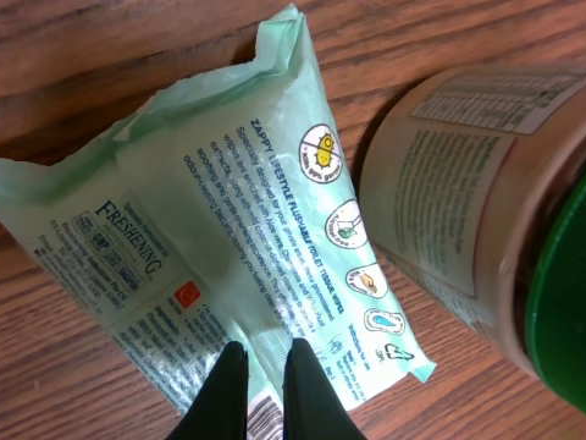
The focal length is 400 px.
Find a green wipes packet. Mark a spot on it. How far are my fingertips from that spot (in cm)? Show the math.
Where the fingertips would meet: at (256, 361), depth ≈ 9.5 cm
Green wipes packet: at (189, 224), depth ≈ 8.5 cm
Ahead = object depth - fingertip depth = 8.5 - 9.5 = -1.0 cm
Right of the fingertips ≈ -1.4 cm
Down from the fingertips ≈ -3.3 cm
Straight-line distance = √(ahead² + right² + down²) = √((-1.0)² + (-1.4)² + (-3.3)²) = 3.7 cm
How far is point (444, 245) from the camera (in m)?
0.085
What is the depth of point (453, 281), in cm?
8.5
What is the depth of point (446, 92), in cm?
9.8
